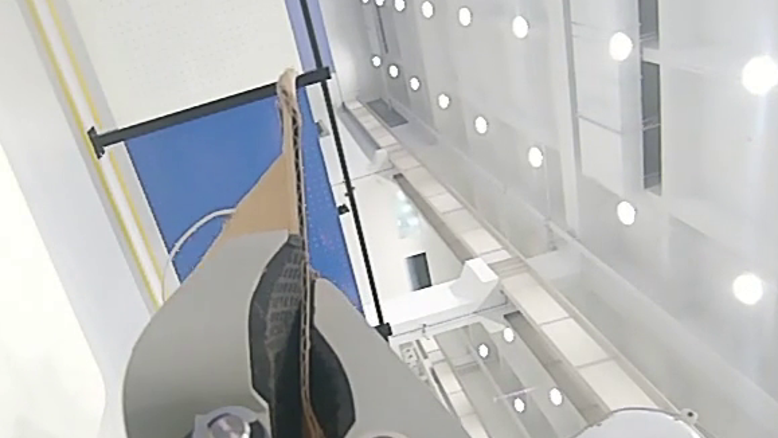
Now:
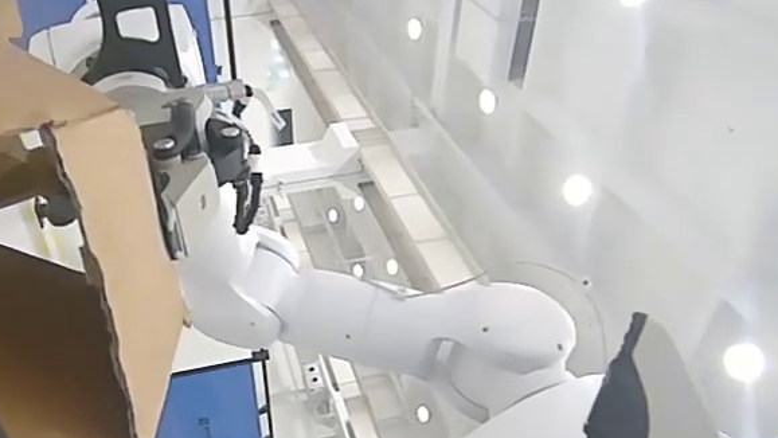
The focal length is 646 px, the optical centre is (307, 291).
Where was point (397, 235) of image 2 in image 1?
[554, 363]
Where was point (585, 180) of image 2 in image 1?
[755, 276]
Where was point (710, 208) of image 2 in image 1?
out of view
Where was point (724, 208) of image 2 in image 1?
out of view
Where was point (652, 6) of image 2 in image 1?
out of view
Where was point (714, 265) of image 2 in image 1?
out of view
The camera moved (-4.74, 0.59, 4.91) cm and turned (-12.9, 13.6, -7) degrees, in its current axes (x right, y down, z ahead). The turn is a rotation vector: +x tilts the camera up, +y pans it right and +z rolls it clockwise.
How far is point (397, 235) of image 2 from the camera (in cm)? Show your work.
Match in image 1: (554, 363)
Lens distortion: small
Without the rotation = (554, 363) rotated by (12.9, -13.6, 7) degrees = (388, 235)
Shift in x = 388 − 397 = -9 px, too small to triangulate
Depth by eye ≈ 708.7 cm
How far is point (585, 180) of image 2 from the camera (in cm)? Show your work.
Match in image 1: (755, 276)
Lens distortion: too large to triangulate
Depth by eye ≈ 533.7 cm
